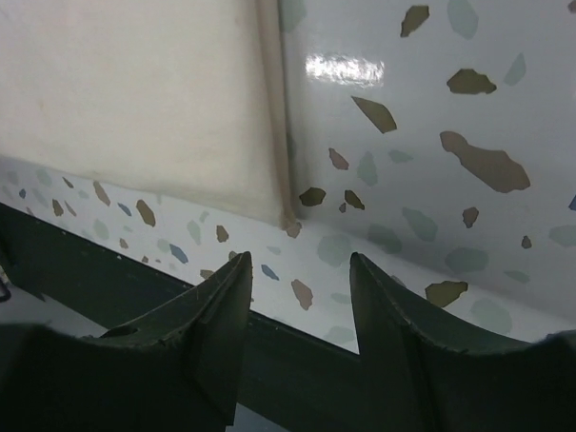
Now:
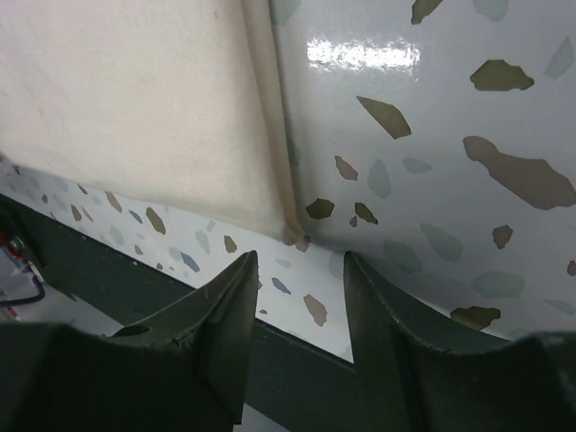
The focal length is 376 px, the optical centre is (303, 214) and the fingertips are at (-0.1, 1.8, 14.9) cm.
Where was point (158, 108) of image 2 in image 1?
[172, 102]
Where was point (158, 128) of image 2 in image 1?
[170, 121]
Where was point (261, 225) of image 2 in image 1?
[259, 210]
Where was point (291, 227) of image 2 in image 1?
[286, 214]
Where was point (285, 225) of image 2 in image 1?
[282, 211]
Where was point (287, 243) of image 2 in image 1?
[281, 227]
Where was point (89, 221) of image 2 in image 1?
[72, 215]
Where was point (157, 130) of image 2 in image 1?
[168, 123]
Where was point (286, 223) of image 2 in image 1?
[283, 209]
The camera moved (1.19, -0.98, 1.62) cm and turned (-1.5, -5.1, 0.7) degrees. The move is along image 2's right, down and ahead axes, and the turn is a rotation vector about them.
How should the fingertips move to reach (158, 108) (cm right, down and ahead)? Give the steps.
Match in image 1: (172, 102)
Lens distortion: small
Corrected for the turn = (172, 102) rotated by (1.5, 5.1, -0.7) degrees = (206, 96)
Disparity in x = 206 - 158 = 48 px
Pixels from centre = 206 - 303 = -97 px
Depth = (focal length * move right - pixels from centre * move ahead) / disparity = (376 * 1.19 - (-97) * 1.62) / 48 = (447.44 - (-157.14)) / 48 = 604.58 / 48 = 12.6 cm
Right of the camera = (x - centre x) * depth / focal length = (158 - 303) * 12.6 / 376 = -4.9 cm
Down from the camera = (y - centre y) * depth / focal length = (108 - 214) * 12.6 / 376 = -3.6 cm
From the fingertips = (right, down, depth) - fingertips = (-4.9, -3.6, 12.6) - (-0.1, 1.8, 14.9) = (-4.8, -5.4, -2.3) cm
If I closed now, would that point be between the fingertips? no
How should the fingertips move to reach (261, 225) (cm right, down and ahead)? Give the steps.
Match in image 1: (259, 210)
Lens distortion: small
Corrected for the turn = (259, 210) rotated by (1.5, 5.1, -0.7) degrees = (293, 201)
Disparity in x = 293 - 261 = 32 px
Pixels from centre = 293 - 303 = -10 px
Depth = (focal length * move right - pixels from centre * move ahead) / disparity = (376 * 1.19 - (-10) * 1.62) / 32 = (447.44 - (-16.2)) / 32 = 463.64 / 32 = 14.5 cm
Right of the camera = (x - centre x) * depth / focal length = (261 - 303) * 14.5 / 376 = -1.6 cm
Down from the camera = (y - centre y) * depth / focal length = (225 - 214) * 14.5 / 376 = 0.4 cm
From the fingertips = (right, down, depth) - fingertips = (-1.6, 0.4, 14.5) - (-0.1, 1.8, 14.9) = (-1.5, -1.4, -0.4) cm
If I closed now, would that point be between the fingertips? maybe
